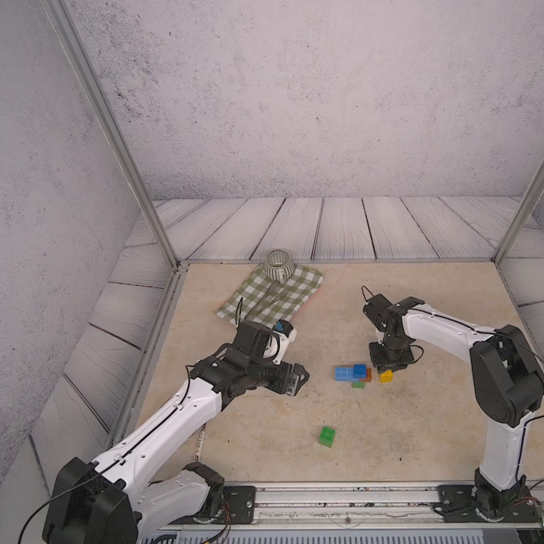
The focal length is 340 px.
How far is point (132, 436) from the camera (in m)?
0.46
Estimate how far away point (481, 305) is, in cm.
111.2
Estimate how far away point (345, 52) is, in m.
0.79
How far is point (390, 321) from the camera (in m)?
0.71
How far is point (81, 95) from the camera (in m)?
0.81
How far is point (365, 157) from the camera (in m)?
0.98
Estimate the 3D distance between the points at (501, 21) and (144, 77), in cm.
82.1
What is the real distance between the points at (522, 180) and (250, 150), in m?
0.81
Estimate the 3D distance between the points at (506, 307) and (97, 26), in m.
1.31
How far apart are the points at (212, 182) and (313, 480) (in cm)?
85.6
